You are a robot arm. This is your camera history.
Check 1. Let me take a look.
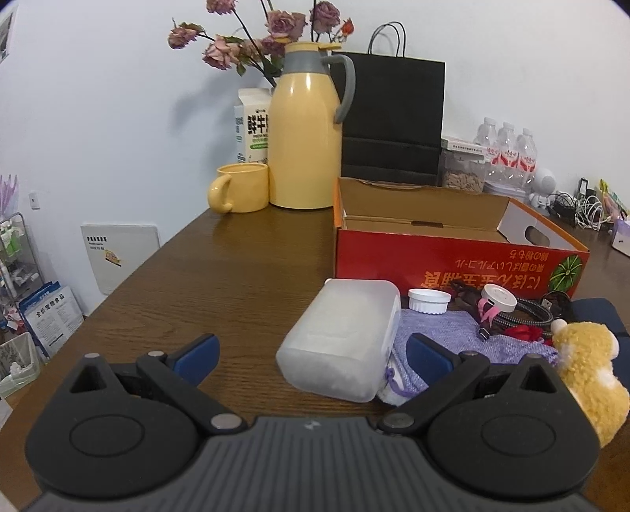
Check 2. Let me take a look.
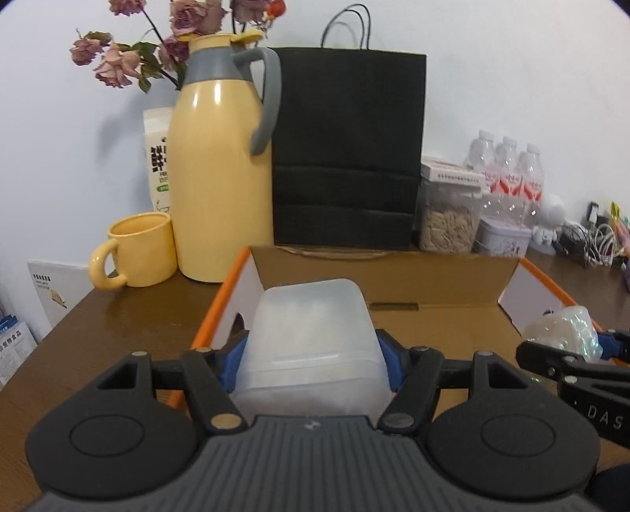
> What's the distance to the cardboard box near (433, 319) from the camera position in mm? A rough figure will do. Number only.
304
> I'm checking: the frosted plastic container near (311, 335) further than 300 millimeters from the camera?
No.
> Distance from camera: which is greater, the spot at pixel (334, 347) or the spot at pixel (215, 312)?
spot at pixel (215, 312)
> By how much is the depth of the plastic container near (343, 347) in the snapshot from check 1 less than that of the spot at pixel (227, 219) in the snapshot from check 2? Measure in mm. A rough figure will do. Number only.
165
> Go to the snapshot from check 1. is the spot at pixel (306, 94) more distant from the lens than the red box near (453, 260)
Yes.
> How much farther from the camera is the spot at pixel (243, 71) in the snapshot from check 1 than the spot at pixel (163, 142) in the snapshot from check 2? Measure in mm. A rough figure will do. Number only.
129
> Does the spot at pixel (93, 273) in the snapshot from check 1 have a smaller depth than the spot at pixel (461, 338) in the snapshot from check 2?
No.
